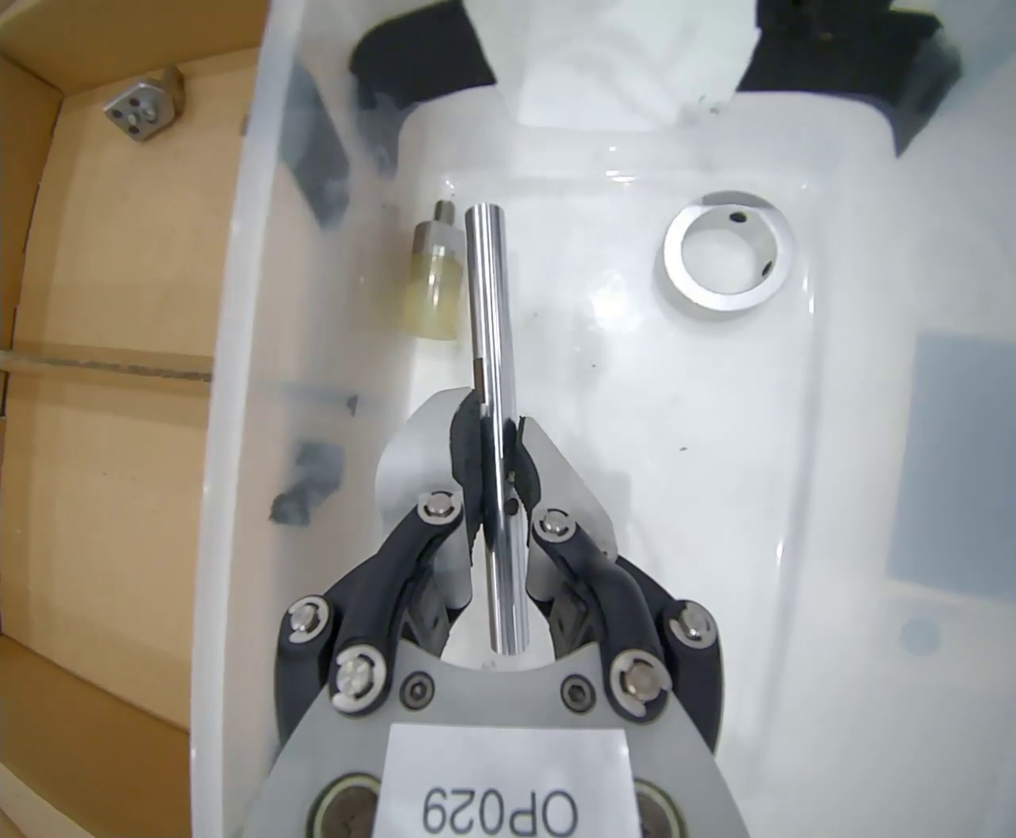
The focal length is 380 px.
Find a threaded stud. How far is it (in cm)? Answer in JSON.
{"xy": [434, 286], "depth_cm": 17.3}
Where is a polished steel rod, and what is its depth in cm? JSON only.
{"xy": [488, 317], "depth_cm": 12.4}
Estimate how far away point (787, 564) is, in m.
0.153
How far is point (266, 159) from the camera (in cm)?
9.6
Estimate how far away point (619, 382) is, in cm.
16.6
